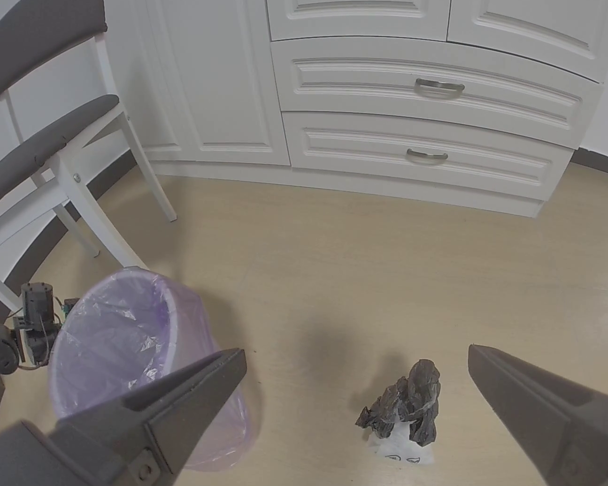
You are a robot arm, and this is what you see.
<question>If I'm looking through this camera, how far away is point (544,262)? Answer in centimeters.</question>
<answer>It's roughly 45.0 centimeters from the lens.</answer>
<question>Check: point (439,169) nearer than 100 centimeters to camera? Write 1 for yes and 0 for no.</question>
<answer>1</answer>
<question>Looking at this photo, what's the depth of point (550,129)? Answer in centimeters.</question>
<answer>About 35.5 centimeters from the camera.</answer>
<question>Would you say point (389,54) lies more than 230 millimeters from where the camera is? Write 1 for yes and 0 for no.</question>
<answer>1</answer>
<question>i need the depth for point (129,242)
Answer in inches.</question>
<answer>Maybe 30.3 inches.</answer>
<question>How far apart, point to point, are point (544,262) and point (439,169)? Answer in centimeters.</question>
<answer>approx 39.3 centimeters</answer>
